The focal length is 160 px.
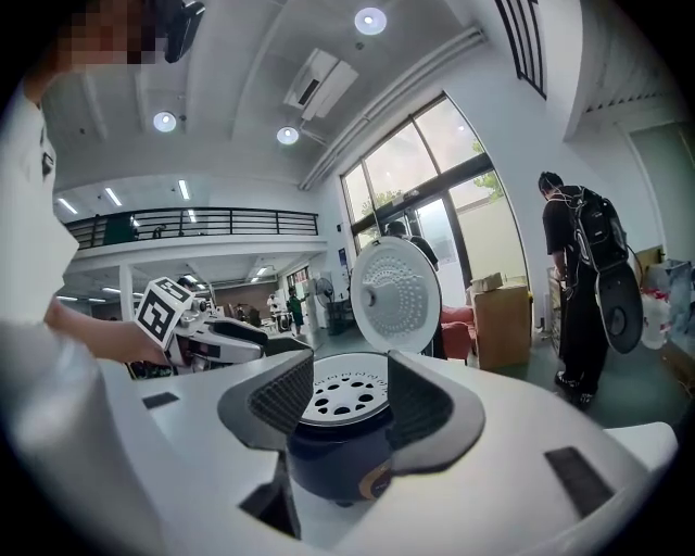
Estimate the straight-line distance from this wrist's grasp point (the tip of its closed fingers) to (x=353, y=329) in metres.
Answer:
4.014

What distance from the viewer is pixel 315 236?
4590 mm

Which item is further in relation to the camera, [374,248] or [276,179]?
[276,179]

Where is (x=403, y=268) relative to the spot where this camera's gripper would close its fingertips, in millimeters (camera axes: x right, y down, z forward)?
(118, -58, 210)

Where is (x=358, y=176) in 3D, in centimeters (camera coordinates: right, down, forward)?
(29.7, -256.9, 404.4)

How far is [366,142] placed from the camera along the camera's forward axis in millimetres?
3380

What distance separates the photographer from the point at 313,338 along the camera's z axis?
13.023ft

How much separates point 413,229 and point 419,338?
10.570 feet

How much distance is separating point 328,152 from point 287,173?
158.9cm

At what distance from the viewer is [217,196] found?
10.789 ft

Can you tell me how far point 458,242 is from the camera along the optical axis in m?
2.492

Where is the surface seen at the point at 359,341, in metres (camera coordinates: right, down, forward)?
(0.233, 1.362, 2.999)

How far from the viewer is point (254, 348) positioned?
7.64 inches

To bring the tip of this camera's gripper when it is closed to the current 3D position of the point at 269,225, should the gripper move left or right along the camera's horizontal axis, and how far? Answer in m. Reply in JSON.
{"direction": "left", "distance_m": 2.099}

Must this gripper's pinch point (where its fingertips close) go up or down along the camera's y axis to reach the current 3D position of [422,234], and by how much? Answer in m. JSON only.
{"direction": "up", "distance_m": 0.789}

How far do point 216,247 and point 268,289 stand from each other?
11.329 ft

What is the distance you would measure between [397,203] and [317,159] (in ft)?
10.230

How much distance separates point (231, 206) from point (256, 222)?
2.517 feet

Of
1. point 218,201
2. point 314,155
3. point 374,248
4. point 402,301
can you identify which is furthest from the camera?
point 314,155

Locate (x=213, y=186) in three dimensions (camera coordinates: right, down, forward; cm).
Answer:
(-350.8, -221.9, 324.1)

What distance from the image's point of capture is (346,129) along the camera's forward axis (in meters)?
3.107

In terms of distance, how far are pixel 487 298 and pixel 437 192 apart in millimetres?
2233

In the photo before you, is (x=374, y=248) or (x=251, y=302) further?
(x=251, y=302)

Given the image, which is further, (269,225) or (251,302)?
(251,302)

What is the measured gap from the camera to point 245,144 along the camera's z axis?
3442 millimetres

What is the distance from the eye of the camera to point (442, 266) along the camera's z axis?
2.779 meters

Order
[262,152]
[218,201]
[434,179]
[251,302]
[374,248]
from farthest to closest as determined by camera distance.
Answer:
[251,302]
[262,152]
[218,201]
[434,179]
[374,248]
